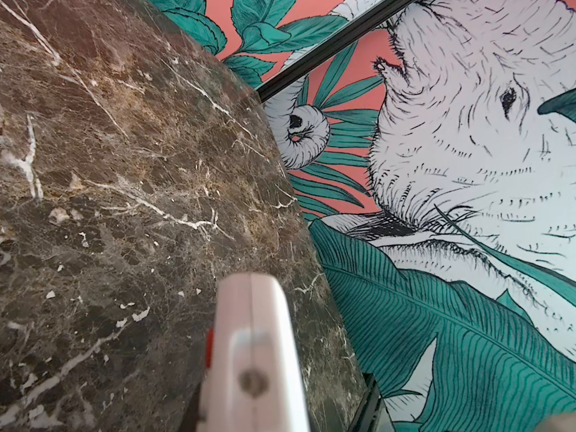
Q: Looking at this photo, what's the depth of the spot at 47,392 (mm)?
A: Roughly 192 millimeters.
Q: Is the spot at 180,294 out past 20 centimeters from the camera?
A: yes
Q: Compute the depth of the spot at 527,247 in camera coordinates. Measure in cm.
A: The camera is 72 centimeters from the spot at 527,247.
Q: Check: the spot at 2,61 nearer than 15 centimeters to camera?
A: no
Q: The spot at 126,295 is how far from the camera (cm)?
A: Somewhere near 27 centimeters.
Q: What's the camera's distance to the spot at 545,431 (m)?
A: Looks like 0.12 meters.
